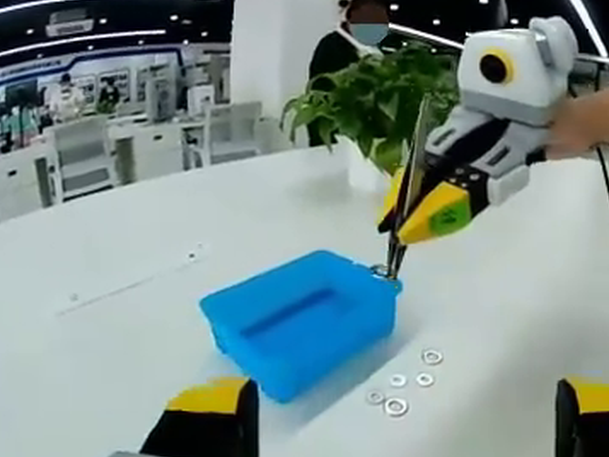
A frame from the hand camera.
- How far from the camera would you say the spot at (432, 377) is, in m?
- About 0.284 meters from the camera.
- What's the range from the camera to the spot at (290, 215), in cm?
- Its depth is about 68.8 centimeters.
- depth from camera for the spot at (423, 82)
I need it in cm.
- Close to 67.2 centimeters.
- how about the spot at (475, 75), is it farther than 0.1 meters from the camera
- yes
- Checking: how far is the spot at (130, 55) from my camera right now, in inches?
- Estimated at 197.2 inches.
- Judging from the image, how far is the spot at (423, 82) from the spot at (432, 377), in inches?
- roughly 23.6 inches
